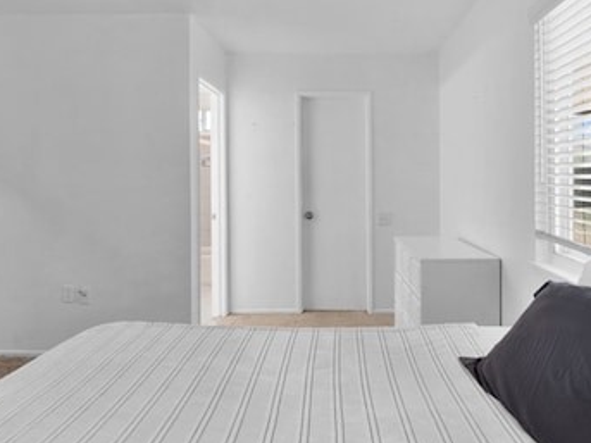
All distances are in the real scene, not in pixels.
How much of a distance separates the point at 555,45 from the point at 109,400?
2219mm

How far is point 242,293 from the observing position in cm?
485

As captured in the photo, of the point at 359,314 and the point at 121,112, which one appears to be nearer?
the point at 121,112

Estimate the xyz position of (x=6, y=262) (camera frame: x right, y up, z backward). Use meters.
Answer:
(-2.10, -0.29, -3.88)

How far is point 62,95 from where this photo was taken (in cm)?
377

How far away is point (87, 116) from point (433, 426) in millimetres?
3399

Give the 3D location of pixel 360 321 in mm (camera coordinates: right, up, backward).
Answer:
(599, -884, -4506)

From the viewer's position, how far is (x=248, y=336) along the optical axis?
202 cm

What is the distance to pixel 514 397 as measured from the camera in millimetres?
1254

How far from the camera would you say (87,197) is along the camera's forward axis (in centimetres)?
382

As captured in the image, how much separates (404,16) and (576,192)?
2043mm

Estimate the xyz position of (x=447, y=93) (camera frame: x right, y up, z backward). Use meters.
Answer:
(1.32, 1.10, -4.19)

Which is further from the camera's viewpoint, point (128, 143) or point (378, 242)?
point (378, 242)

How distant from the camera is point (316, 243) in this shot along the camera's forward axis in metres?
4.88

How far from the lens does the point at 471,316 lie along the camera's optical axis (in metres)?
2.81

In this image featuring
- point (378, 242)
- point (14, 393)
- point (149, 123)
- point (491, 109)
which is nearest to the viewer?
point (14, 393)

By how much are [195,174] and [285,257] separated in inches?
53.3

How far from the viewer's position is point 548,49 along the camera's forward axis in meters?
2.21

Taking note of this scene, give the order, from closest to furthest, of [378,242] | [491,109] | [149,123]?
[491,109], [149,123], [378,242]

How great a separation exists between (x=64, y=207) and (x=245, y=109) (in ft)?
5.90

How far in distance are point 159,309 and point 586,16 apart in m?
3.22

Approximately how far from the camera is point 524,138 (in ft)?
8.07
